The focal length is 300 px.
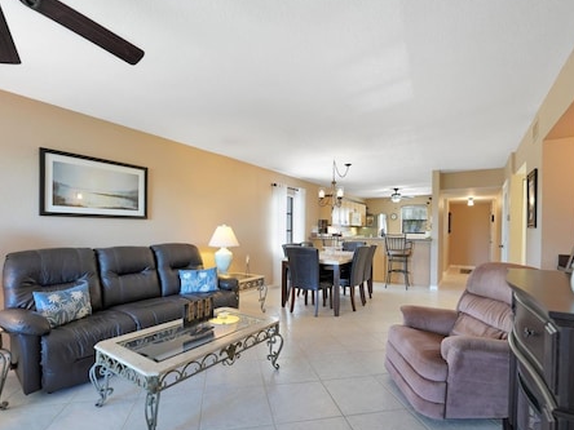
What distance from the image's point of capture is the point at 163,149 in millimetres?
4004

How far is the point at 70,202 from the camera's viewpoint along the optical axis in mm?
3023

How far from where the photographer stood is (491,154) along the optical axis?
4878 mm

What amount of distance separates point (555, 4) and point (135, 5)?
7.56ft

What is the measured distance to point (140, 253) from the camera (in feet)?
10.7

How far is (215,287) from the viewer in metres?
3.50

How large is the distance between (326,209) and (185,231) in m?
4.92

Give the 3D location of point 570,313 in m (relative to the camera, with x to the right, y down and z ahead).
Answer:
(0.70, 0.25, 0.73)

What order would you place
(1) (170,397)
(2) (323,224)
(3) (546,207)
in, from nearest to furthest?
(1) (170,397) → (3) (546,207) → (2) (323,224)

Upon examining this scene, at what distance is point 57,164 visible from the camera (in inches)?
116

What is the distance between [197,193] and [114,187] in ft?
4.03

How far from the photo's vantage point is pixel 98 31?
1424mm

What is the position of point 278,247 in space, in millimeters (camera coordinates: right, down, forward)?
(-196, 712, 6263)

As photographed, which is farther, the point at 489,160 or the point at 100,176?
the point at 489,160

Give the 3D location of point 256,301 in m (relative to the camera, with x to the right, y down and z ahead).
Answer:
(-0.51, 1.44, 4.77)

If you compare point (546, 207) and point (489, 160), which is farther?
point (489, 160)

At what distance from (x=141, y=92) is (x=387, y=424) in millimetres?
3230

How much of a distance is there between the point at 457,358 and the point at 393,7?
6.61ft

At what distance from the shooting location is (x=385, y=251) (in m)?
6.66

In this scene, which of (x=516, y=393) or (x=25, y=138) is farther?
(x=25, y=138)

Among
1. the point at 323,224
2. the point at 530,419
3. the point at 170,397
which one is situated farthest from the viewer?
the point at 323,224

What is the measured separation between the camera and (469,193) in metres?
6.54

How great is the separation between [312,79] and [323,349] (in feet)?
8.07
